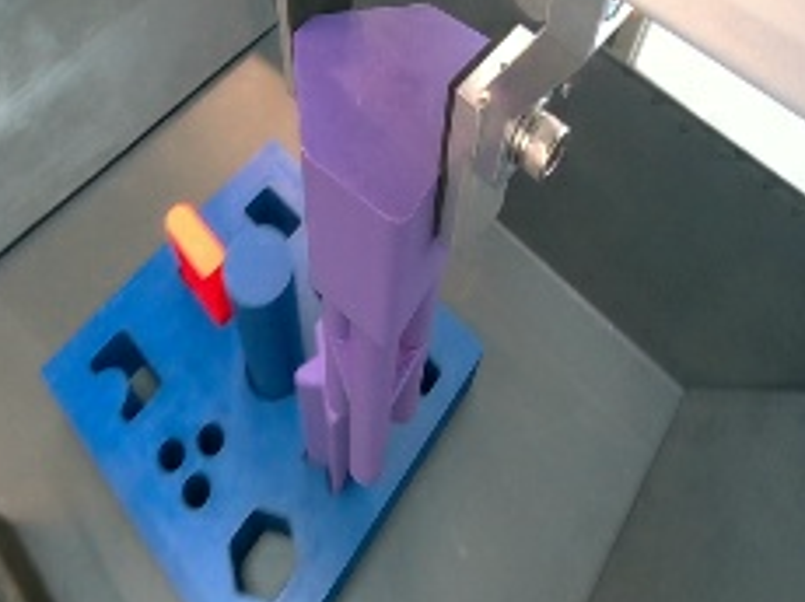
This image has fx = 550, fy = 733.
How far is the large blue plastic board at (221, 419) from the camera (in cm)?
37.1
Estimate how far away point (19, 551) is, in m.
0.37
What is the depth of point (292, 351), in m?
0.35
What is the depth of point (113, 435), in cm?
36.9
